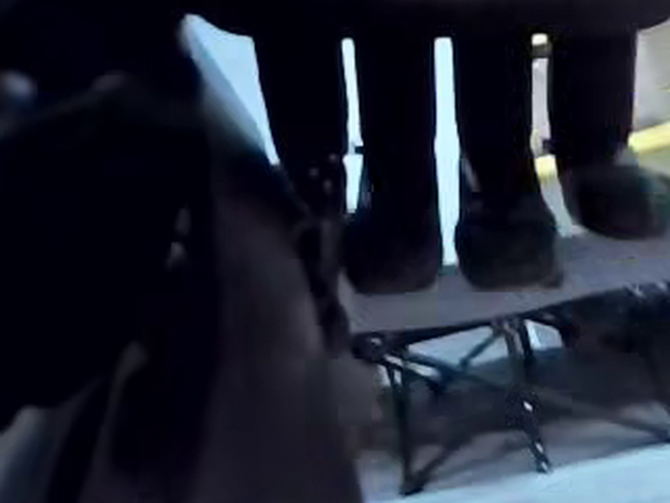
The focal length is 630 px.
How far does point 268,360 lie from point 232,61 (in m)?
0.07

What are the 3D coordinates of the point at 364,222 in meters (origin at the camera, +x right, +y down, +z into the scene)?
(0.005, -0.004, 0.098)

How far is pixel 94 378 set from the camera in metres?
0.07

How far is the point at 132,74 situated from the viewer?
6.0 centimetres

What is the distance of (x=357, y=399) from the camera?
0.10 meters

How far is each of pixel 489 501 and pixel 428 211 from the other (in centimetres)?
141.6

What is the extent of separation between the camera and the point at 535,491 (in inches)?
53.14

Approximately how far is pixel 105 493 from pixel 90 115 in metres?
0.04

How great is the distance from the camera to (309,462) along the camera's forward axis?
3.34 inches

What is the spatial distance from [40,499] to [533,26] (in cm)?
7.1

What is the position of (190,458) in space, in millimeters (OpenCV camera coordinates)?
(-16, 22, 75)

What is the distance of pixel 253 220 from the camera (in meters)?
0.08

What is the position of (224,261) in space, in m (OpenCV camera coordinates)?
(-0.013, 0.001, 0.077)

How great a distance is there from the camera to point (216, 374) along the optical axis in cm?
7.6

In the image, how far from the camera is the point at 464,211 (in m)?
0.10

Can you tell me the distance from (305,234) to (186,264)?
0.02 m

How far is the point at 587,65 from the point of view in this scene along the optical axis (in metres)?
0.09

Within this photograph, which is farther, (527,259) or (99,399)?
(527,259)

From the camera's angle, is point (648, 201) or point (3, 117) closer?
point (3, 117)

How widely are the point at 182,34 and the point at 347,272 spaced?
0.151 feet
